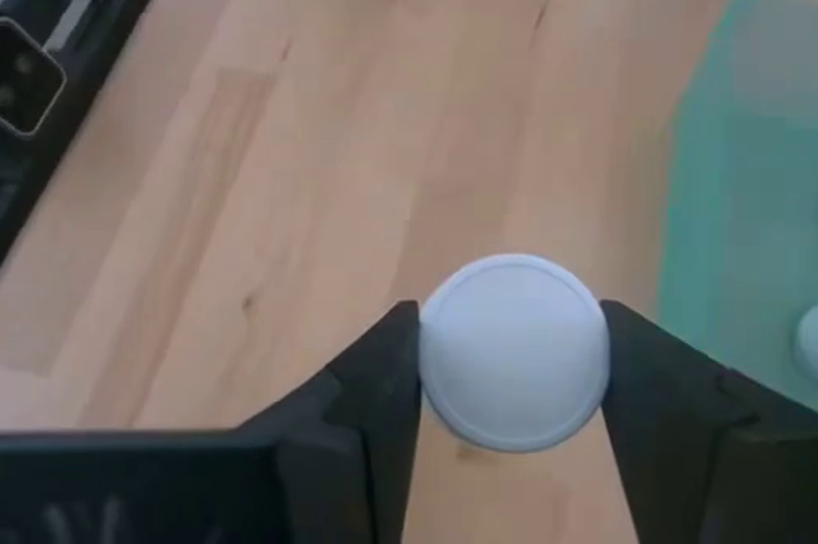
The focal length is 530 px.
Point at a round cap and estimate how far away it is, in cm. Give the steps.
Pixel: (515, 347)
Opposite edges: (514, 255), (514, 450)
Size in pixels = 450 - 255 = 195 px
Physical size ≈ 3.4 cm
Depth = focal length · physical size / size in pixels = 530 · 3.4 / 195 = 9.2 cm
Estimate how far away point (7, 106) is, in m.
0.25
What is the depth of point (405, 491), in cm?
9.2
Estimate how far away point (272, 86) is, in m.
0.29
